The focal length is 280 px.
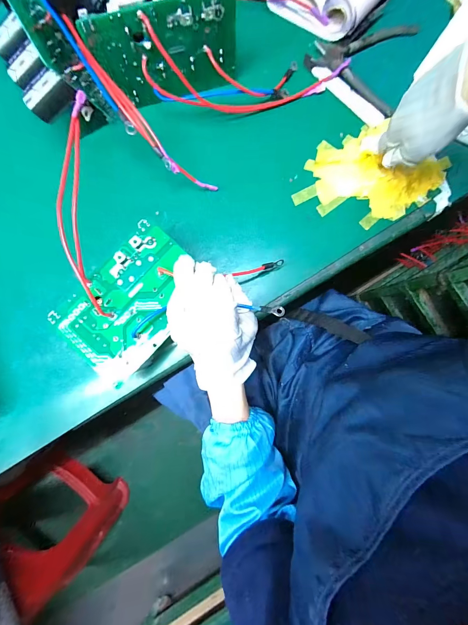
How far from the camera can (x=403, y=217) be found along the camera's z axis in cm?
37.1

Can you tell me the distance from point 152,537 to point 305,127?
1536 mm

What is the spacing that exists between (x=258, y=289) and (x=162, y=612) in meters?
1.227

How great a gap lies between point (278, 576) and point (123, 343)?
297mm

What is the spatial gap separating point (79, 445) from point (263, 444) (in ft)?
2.926

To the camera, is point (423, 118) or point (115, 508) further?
point (115, 508)

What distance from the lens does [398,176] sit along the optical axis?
36.4 centimetres

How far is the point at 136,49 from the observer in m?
0.310

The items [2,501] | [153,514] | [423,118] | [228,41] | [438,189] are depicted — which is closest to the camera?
[423,118]

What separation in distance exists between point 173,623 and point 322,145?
4.685 ft

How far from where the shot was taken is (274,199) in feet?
1.237

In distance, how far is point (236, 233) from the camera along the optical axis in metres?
0.375

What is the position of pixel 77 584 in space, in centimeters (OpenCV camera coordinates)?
(-64.2, 111.7, 116.2)

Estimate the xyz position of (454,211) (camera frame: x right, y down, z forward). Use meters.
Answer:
(0.624, -0.287, 0.802)

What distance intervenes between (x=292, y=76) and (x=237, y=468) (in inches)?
20.04

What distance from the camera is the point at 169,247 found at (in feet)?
1.029

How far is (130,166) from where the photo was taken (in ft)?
1.199

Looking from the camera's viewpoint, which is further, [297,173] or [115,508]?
[115,508]

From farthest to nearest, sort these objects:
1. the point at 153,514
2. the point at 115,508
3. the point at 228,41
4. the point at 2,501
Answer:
the point at 153,514 > the point at 115,508 > the point at 2,501 > the point at 228,41

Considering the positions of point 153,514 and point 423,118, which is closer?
point 423,118

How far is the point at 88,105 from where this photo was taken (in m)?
0.355

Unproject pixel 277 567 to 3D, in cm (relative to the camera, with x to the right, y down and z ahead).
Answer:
(4.7, 27.4, 30.4)

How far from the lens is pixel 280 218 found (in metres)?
0.376
